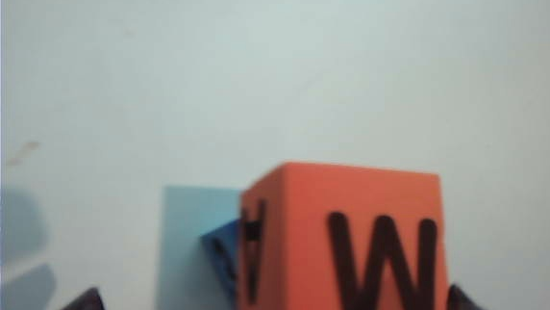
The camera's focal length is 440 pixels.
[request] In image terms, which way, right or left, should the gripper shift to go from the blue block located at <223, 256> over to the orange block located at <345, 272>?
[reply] Right.
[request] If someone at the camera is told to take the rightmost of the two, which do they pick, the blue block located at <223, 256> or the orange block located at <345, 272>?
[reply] The orange block.
